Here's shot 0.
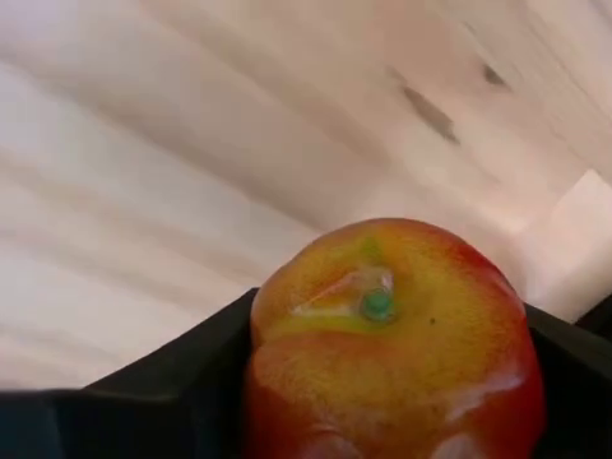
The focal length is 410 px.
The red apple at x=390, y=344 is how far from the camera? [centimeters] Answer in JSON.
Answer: {"result_cm": 6.7}
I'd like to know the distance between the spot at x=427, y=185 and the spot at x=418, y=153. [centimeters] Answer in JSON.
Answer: {"result_cm": 1.2}
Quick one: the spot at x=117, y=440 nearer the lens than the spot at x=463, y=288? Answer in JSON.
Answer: {"result": true}
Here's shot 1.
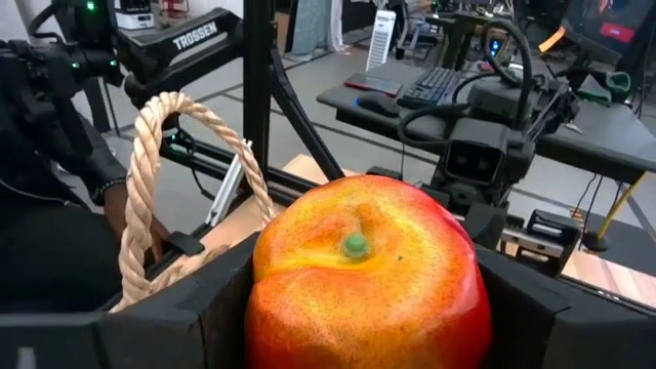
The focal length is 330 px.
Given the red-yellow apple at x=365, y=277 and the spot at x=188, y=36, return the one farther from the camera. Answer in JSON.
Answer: {"result": "spot at x=188, y=36"}
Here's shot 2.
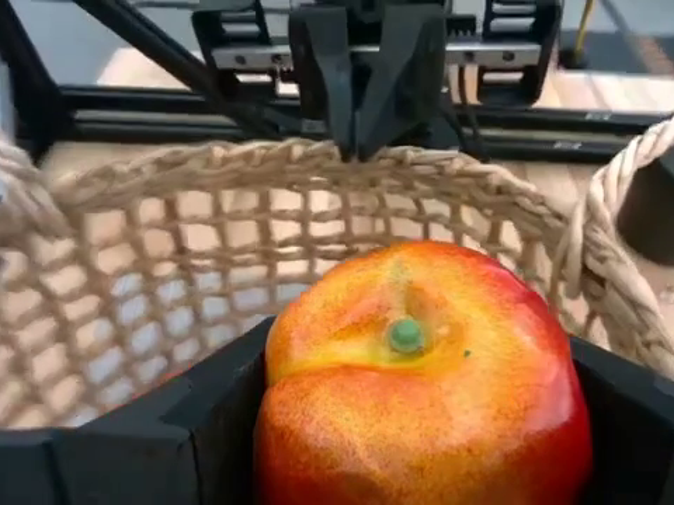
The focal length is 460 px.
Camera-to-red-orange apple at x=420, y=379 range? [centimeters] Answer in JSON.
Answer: {"result_cm": 7.0}
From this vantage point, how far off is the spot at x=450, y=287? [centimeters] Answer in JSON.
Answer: {"result_cm": 8.0}
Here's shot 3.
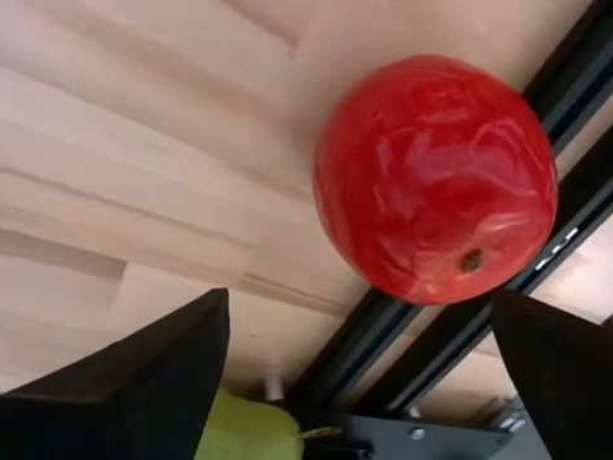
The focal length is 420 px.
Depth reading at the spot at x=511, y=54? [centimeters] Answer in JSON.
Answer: {"result_cm": 15.8}
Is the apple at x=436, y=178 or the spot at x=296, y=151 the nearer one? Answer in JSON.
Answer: {"result": "apple at x=436, y=178"}
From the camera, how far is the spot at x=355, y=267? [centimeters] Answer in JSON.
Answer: {"result_cm": 13.4}
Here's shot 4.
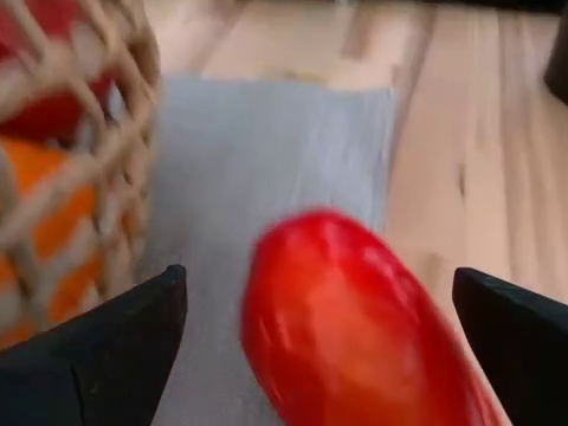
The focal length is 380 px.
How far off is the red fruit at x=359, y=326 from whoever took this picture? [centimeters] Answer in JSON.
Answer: {"result_cm": 10.1}
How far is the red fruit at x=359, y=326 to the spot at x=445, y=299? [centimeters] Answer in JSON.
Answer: {"result_cm": 8.3}
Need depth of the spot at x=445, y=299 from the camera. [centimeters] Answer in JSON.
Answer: {"result_cm": 16.6}
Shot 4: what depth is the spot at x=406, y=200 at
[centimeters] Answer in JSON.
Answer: {"result_cm": 20.2}
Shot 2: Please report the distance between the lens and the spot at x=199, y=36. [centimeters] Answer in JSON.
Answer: {"result_cm": 24.1}
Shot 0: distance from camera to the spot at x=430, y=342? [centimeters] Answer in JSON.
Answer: {"result_cm": 6.6}
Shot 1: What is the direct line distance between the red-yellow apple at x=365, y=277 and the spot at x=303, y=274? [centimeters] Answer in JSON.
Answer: {"result_cm": 1.4}
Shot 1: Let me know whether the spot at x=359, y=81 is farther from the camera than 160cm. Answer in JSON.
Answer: {"result": false}
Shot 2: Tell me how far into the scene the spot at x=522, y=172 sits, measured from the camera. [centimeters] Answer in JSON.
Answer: {"result_cm": 47.5}
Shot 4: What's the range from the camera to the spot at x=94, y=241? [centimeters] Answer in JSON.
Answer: {"result_cm": 10.7}
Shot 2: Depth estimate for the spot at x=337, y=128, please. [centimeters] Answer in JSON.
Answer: {"result_cm": 19.4}
